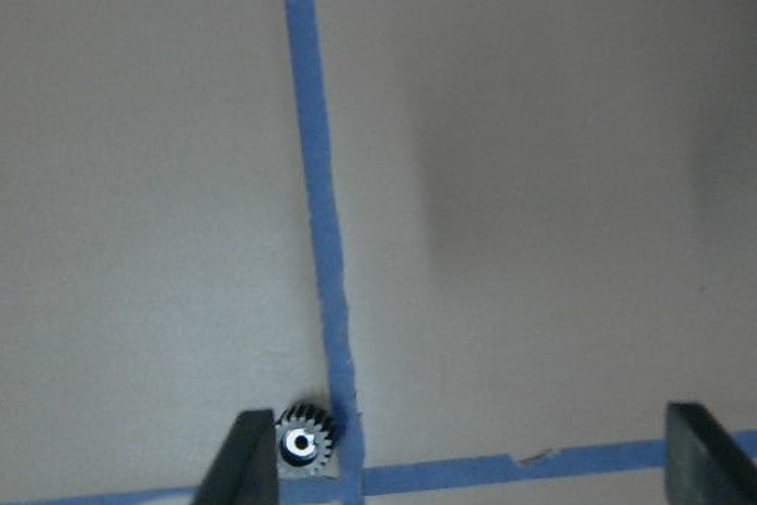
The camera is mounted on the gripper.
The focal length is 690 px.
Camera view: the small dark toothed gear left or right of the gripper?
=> left
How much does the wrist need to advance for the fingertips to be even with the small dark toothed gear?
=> roughly 2.8 inches
